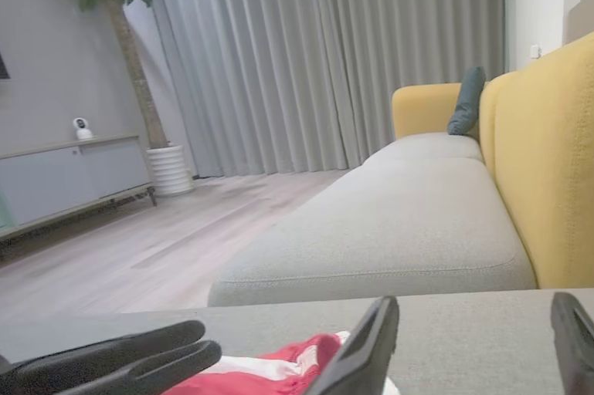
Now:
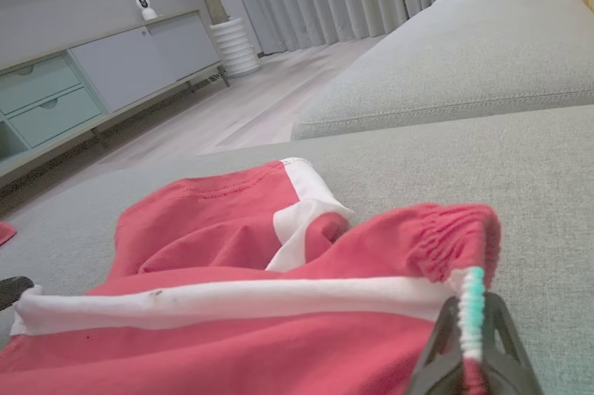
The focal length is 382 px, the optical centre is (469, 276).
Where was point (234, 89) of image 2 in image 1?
[160, 209]
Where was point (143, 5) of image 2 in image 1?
[80, 125]
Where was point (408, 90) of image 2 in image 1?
[328, 258]
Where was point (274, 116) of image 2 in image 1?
[199, 242]
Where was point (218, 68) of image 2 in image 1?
[148, 188]
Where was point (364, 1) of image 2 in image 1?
[307, 142]
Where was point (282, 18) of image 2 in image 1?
[224, 148]
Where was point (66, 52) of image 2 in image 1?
out of view
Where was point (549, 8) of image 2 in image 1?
[459, 184]
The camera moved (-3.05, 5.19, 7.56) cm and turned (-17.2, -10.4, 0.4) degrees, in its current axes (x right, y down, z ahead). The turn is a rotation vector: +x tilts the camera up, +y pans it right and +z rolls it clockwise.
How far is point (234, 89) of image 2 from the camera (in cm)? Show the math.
In image 1: (160, 209)
Lens distortion: too large to triangulate
Depth by eye ≈ 260.0 cm
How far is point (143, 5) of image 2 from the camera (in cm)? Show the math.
In image 1: (80, 125)
Lens distortion: too large to triangulate
Depth by eye ≈ 236.0 cm
